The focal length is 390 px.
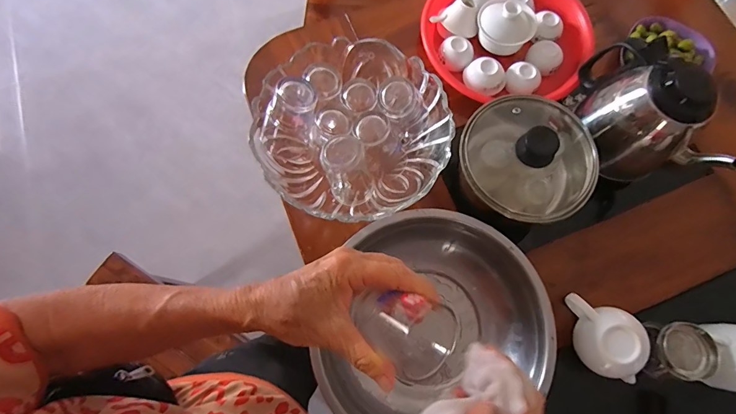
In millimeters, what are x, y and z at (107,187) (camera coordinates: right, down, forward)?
(-894, -66, 1366)

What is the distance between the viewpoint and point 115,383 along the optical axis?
34.7cm

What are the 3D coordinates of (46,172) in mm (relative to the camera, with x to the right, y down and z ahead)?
(-1112, -118, 1383)

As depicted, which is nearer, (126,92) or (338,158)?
(338,158)

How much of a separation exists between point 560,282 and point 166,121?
136.1 cm

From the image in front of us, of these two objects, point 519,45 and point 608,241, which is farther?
point 519,45

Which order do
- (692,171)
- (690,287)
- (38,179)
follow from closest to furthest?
(690,287), (692,171), (38,179)

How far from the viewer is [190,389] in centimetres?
39.9

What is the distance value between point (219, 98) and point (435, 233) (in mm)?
1172

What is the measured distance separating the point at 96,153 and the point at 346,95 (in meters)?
1.31

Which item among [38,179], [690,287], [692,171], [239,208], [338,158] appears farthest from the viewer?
[38,179]

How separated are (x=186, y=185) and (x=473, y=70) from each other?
1.08m

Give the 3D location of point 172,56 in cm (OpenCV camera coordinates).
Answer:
(-70.5, -54.3, 143.3)

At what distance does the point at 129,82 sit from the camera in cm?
142.4

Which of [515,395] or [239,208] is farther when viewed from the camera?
[239,208]

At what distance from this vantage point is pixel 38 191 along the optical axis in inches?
54.34

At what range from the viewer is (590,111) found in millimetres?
506

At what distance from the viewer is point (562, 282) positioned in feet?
1.61

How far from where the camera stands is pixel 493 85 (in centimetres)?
55.8

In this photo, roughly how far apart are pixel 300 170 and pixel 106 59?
53.42 inches

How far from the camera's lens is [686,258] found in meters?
0.50

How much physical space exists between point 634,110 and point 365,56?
1.112 feet

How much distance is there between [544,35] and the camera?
59.0 cm
